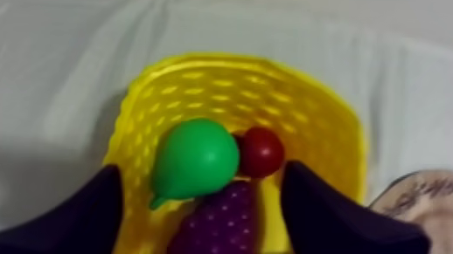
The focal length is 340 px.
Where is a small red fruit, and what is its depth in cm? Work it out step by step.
Pixel: (261, 151)
Edges: (259, 126), (262, 177)
Apparent size = √((262 - 259)² + (177 - 126)²) = 51 px
Real size ≈ 4.9 cm
Depth = focal length · real size / apparent size = 340 · 4.9 / 51 = 32.7 cm
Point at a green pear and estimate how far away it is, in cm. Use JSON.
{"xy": [194, 160], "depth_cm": 28.9}
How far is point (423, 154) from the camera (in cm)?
35.7
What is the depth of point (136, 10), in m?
0.435
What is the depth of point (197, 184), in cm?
29.2
